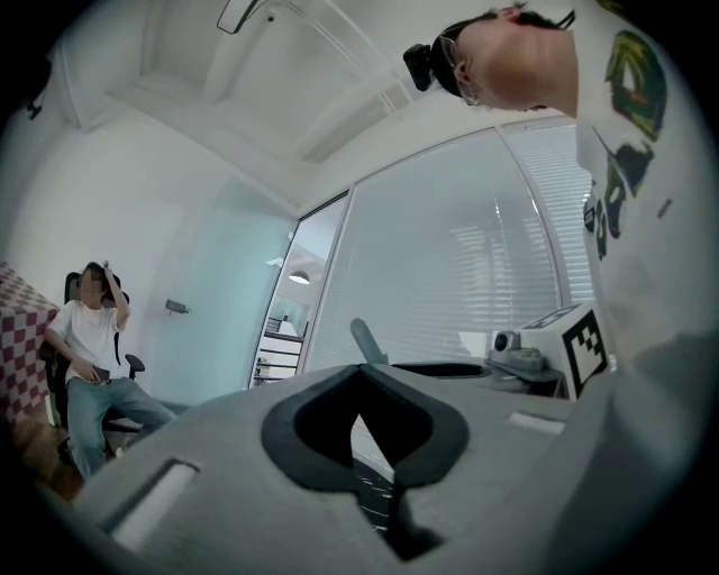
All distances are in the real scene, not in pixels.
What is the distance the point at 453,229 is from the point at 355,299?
0.564 metres

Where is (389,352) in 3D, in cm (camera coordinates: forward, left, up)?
(65.2, -11.8, -26.8)

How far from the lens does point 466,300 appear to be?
0.533m

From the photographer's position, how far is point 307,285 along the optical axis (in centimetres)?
255.9

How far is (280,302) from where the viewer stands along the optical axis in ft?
7.481

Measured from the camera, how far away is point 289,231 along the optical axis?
190.6 cm

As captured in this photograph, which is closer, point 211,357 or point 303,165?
point 211,357

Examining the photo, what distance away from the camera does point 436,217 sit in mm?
716

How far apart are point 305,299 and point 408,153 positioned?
87.33 inches

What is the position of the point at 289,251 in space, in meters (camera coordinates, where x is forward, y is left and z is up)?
(1.910, 0.841, 0.416)

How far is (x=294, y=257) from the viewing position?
2.469m

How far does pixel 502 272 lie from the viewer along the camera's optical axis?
0.477m

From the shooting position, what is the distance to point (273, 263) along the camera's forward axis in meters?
1.760

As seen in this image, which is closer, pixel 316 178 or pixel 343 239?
pixel 343 239

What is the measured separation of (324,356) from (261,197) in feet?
5.966

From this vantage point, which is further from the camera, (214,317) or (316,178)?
(316,178)

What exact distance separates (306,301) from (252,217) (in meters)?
1.387
